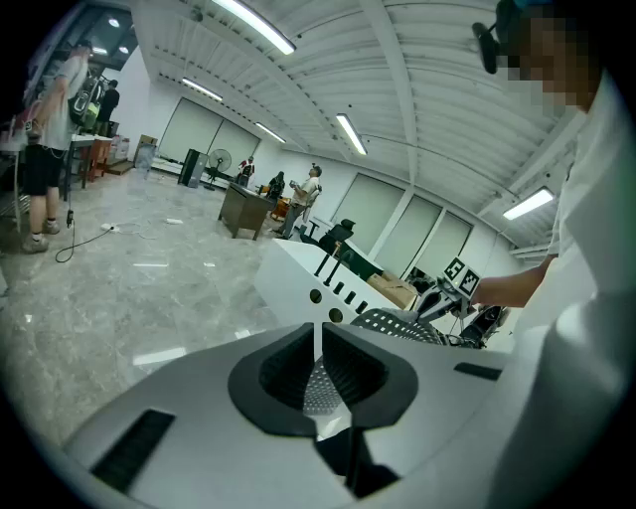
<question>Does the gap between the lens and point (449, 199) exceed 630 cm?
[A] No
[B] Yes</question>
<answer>A</answer>
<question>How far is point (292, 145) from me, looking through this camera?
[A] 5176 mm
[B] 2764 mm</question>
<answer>A</answer>
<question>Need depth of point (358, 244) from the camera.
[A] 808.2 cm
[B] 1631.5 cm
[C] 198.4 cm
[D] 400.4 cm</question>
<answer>D</answer>
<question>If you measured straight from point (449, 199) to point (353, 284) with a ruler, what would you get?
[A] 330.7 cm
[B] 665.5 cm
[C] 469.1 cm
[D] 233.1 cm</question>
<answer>A</answer>
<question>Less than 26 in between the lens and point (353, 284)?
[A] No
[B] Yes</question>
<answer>A</answer>
